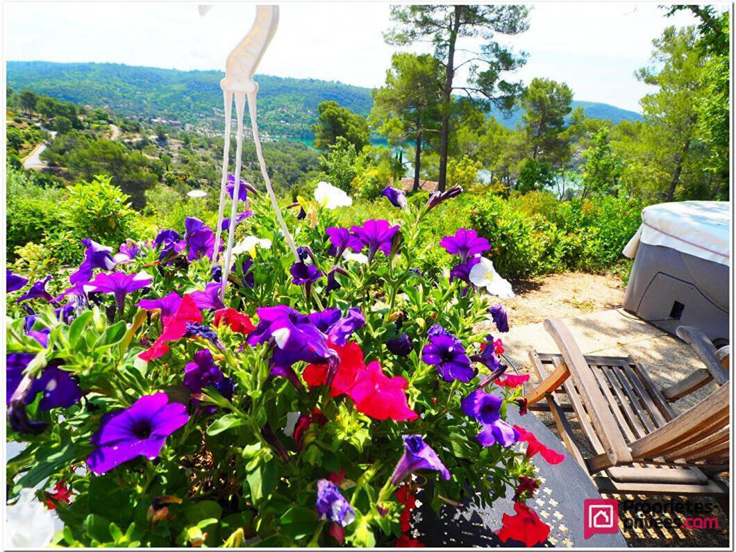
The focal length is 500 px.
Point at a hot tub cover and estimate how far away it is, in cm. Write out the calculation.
Pixel: (687, 229)
Opposite edges: (637, 230), (730, 230)
Size in the image = 730 - 637 = 93 px
True size ≈ 70.6 cm
Depth = focal length · true size / size in the image = 500 · 70.6 / 93 = 379.6 cm
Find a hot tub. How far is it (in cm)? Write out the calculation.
Pixel: (682, 267)
Opposite edges: (682, 203), (682, 324)
Size in the image = 324 - 203 = 121 px
True size ≈ 93.5 cm
Depth = focal length · true size / size in the image = 500 · 93.5 / 121 = 386.4 cm
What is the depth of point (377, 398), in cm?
122.9
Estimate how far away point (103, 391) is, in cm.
120.3
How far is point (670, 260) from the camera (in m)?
3.886
